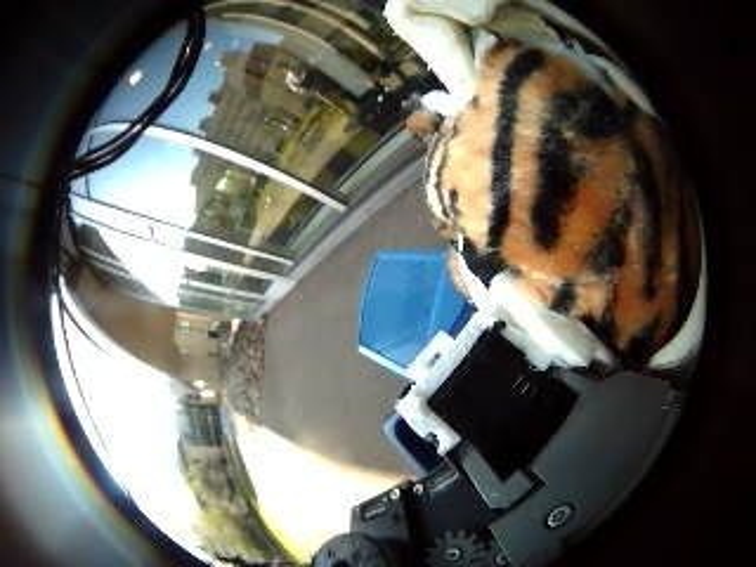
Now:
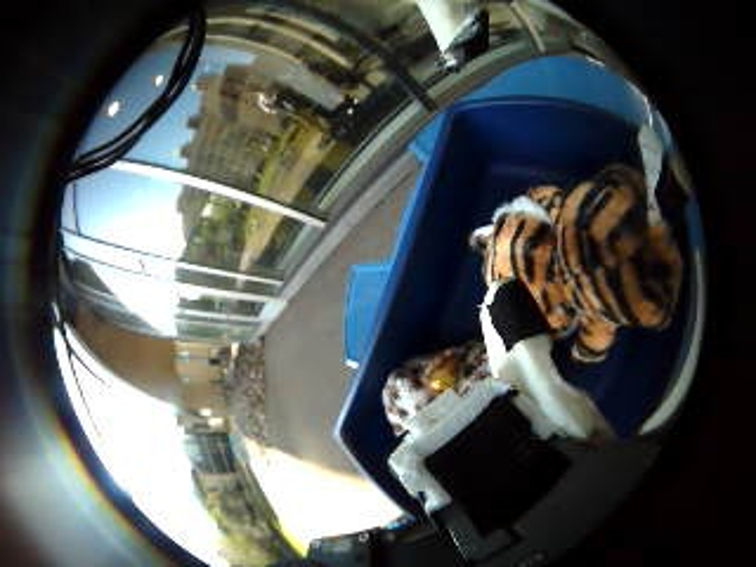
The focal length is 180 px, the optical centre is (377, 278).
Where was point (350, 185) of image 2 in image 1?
[374, 172]
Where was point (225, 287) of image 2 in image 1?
[233, 261]
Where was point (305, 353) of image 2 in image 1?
[309, 336]
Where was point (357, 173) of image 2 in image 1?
[383, 161]
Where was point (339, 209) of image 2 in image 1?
[360, 194]
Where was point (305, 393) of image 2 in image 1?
[304, 376]
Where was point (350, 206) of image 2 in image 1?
[372, 193]
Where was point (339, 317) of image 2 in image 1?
[347, 303]
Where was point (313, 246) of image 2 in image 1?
[329, 229]
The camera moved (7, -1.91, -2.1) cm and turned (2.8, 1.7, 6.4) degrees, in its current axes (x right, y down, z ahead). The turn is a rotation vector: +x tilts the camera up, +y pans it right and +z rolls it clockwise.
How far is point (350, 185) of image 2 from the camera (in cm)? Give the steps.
Same point in image 1: (374, 172)
Lens distortion: too large to triangulate
Depth ≈ 141.9 cm
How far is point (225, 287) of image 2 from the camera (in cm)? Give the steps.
Same point in image 1: (233, 261)
Lens distortion: too large to triangulate
Depth ≈ 197.1 cm
